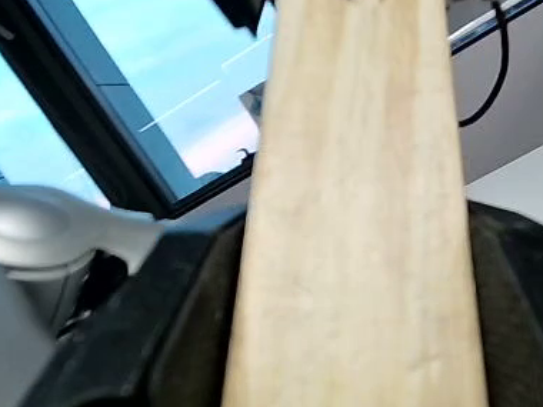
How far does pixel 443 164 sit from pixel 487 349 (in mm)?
32

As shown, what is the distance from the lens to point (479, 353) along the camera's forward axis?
2.50 inches

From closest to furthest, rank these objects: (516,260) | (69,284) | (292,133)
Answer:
1. (516,260)
2. (292,133)
3. (69,284)

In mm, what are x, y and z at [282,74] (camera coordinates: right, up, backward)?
(2, 26, -88)

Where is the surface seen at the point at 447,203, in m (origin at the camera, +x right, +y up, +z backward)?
(0.031, 0.000, -0.072)

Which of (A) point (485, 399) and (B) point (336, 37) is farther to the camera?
(B) point (336, 37)

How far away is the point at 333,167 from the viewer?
0.079m

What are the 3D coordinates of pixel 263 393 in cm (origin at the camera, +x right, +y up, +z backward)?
(-0.1, -2.9, -6.7)

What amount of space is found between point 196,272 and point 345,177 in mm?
30

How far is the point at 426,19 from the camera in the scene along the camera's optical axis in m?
0.086

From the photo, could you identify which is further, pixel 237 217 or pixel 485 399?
pixel 237 217

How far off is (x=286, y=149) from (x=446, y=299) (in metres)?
0.039

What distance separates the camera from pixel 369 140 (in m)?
0.079

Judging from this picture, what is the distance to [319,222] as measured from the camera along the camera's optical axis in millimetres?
76

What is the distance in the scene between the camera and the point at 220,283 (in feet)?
0.237

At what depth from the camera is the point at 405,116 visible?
0.262ft

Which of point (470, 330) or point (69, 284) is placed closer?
point (470, 330)

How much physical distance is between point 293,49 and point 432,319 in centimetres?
5.9

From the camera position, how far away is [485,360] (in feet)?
0.213

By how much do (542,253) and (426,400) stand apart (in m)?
0.028

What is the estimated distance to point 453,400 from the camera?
0.061 meters

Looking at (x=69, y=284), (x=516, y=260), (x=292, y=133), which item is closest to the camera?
(x=516, y=260)
